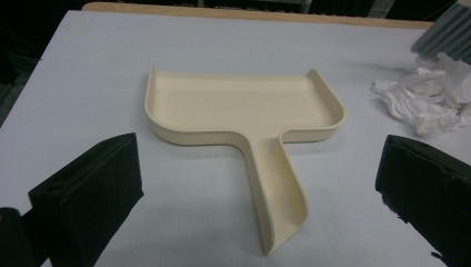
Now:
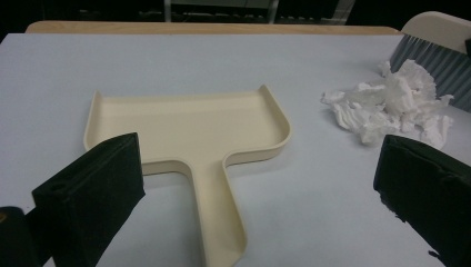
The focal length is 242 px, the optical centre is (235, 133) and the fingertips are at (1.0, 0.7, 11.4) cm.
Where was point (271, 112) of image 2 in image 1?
[321, 96]
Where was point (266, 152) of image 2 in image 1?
[319, 133]
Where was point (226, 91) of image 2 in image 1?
[274, 74]
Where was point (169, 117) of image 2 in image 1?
[222, 92]
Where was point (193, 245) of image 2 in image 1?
[251, 215]
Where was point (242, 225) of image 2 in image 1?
[304, 197]
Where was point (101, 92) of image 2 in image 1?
[156, 66]
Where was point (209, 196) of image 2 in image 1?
[267, 168]
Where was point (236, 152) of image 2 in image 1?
[290, 130]
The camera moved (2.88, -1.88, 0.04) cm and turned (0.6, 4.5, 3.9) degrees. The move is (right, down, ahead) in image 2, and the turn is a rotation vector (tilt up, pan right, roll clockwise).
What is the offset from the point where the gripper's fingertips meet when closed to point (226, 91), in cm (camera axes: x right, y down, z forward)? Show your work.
Same point in image 1: (274, 74)
Lens distortion: small
Corrected for the turn = (274, 74) rotated by (-0.6, -4.5, -3.9) degrees = (251, 75)
Shift in x = 251 - 226 = 25 px
Pixels from centre = 251 - 235 = 16 px
Depth = (focal length * move right - pixels from centre * move ahead) / shift = (242 * 2.88 - 16 * 0.04) / 25 = (696.96 - 0.64) / 25 = 696.32 / 25 = 27.9 cm
Right of the camera = (x - centre x) * depth / focal length = (226 - 235) * 27.9 / 242 = -1.0 cm
Down from the camera = (y - centre y) * depth / focal length = (91 - 133) * 27.9 / 242 = -4.8 cm
Offset = (right, down, depth) - fingertips = (-1.0, -4.8, 27.9) - (1.0, 0.7, 11.4) = (-2.0, -5.5, 16.5) cm
If I closed now, would that point be between the fingertips? no
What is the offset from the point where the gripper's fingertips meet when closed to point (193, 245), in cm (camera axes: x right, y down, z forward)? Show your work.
Same point in image 1: (251, 215)
Lens distortion: small
Corrected for the turn = (251, 215) rotated by (-0.6, -4.5, -3.9) degrees = (238, 217)
Shift in x = 238 - 193 = 45 px
Pixels from centre = 238 - 235 = 3 px
Depth = (focal length * move right - pixels from centre * move ahead) / shift = (242 * 2.88 - 3 * 0.04) / 45 = (696.96 - 0.12) / 45 = 696.84 / 45 = 15.5 cm
Right of the camera = (x - centre x) * depth / focal length = (193 - 235) * 15.5 / 242 = -2.7 cm
Down from the camera = (y - centre y) * depth / focal length = (245 - 133) * 15.5 / 242 = 7.2 cm
Offset = (right, down, depth) - fingertips = (-2.7, 7.2, 15.5) - (1.0, 0.7, 11.4) = (-3.7, 6.5, 4.1) cm
If I closed now, would that point be between the fingertips? no
